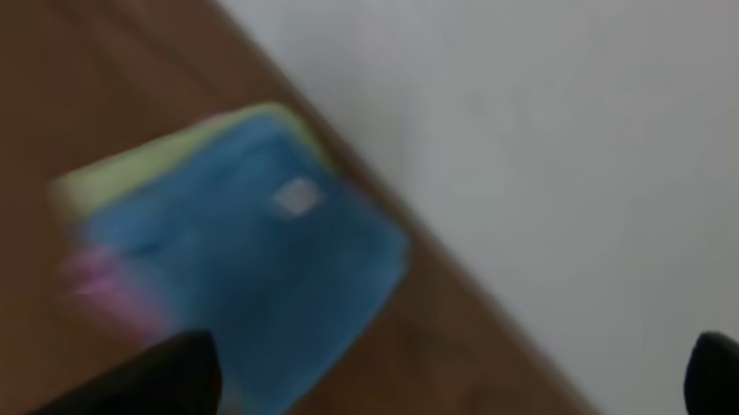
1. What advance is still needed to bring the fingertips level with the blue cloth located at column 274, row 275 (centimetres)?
Close to 18.8 cm.
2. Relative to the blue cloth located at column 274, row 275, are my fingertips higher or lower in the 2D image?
In the 2D image, the fingertips appear lower than the blue cloth located at column 274, row 275.
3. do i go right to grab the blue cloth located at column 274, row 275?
no
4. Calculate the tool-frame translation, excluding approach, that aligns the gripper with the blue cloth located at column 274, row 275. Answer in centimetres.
It's 10.8 cm left and 12.4 cm down in the gripper's frame.
